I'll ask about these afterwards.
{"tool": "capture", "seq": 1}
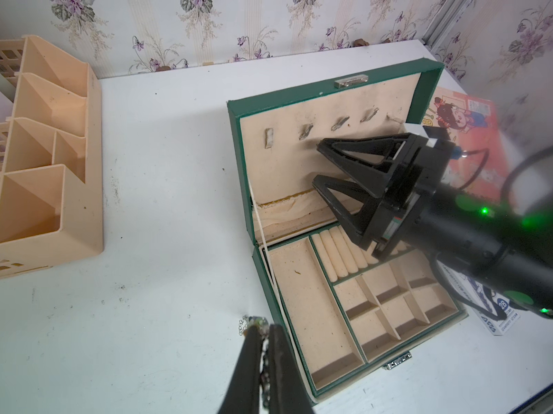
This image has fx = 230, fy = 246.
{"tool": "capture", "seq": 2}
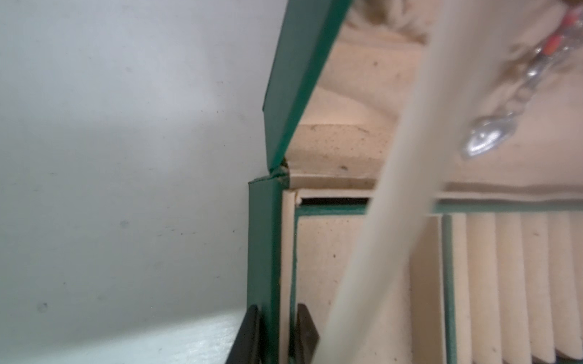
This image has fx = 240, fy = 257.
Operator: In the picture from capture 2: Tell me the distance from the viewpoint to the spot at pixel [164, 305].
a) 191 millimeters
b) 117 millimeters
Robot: b) 117 millimeters
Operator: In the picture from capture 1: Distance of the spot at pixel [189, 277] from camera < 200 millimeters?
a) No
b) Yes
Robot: a) No
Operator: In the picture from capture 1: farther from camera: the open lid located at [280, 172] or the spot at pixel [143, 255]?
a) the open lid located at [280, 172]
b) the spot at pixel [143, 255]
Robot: b) the spot at pixel [143, 255]
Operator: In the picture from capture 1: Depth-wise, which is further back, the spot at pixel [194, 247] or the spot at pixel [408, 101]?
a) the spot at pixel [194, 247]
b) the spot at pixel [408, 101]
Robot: a) the spot at pixel [194, 247]
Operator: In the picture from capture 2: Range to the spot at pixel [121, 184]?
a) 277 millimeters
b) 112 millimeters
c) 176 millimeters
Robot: b) 112 millimeters
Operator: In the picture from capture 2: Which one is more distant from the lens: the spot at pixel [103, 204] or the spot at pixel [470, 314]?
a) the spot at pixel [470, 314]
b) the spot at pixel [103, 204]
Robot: a) the spot at pixel [470, 314]
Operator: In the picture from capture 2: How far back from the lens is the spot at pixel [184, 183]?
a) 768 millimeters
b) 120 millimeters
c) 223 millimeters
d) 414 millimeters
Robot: b) 120 millimeters
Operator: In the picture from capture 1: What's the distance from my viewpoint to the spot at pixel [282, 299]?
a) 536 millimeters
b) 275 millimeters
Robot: b) 275 millimeters
